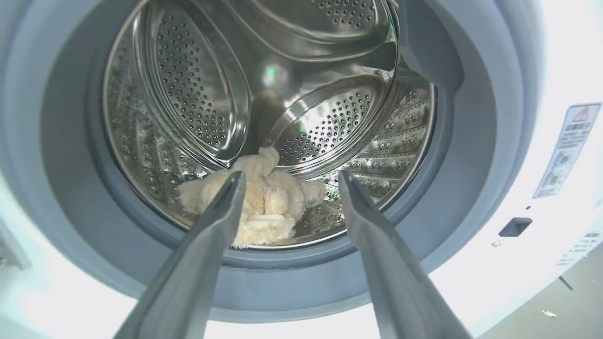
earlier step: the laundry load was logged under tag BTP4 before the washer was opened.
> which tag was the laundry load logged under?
the laundry load was logged under tag BTP4.
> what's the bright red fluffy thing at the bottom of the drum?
it's cream or beige, not red
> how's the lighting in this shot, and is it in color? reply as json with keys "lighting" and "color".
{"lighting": "bright", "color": true}
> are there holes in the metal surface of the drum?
yes, lots of small ones
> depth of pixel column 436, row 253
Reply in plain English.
The camera is 8.1 inches from pixel column 436, row 253.
